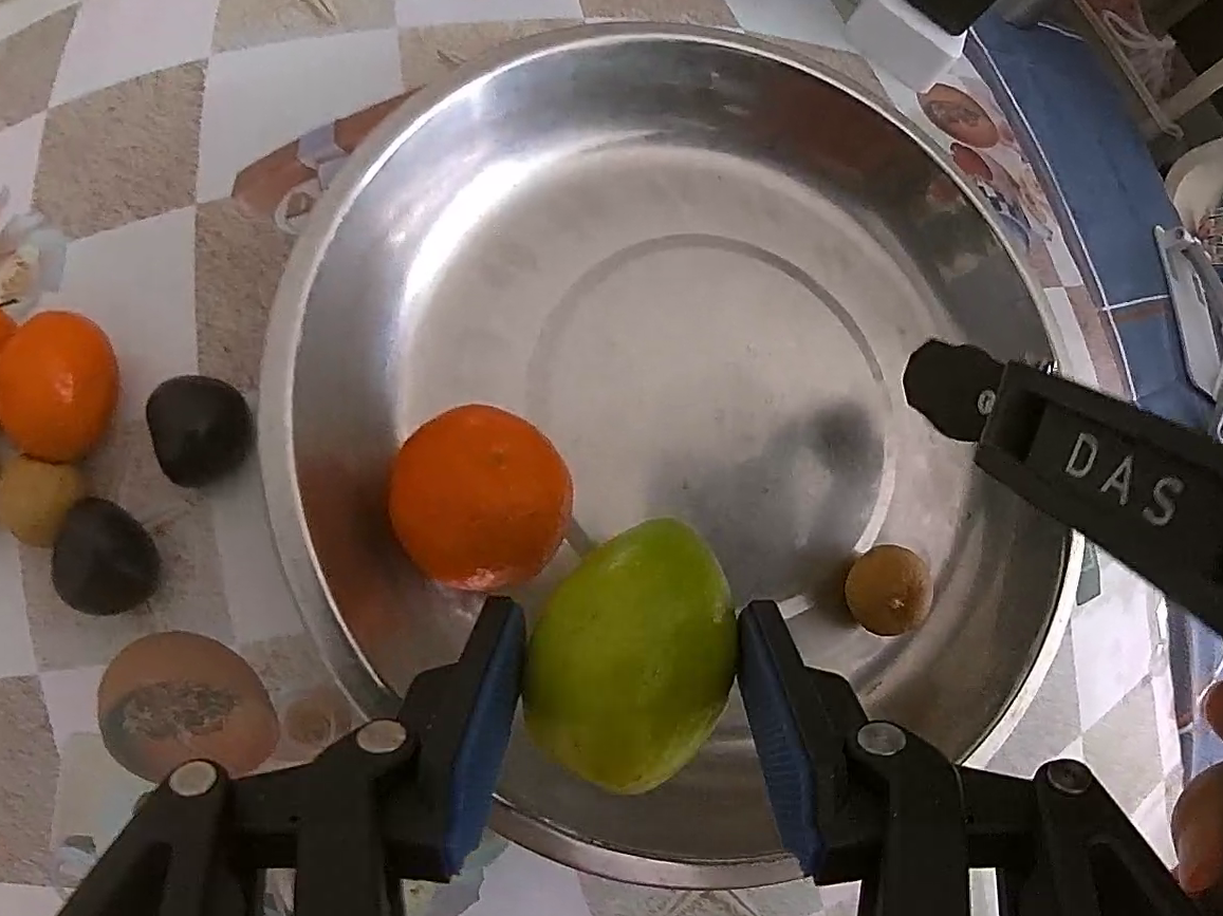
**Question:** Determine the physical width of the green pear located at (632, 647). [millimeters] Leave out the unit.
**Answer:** 36

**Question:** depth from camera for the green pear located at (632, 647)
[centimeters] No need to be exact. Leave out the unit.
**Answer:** 10

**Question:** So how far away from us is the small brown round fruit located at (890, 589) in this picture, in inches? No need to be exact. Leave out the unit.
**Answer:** 6

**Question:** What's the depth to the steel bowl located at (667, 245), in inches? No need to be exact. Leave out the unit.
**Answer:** 7

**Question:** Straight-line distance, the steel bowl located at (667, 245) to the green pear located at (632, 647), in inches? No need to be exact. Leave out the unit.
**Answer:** 5

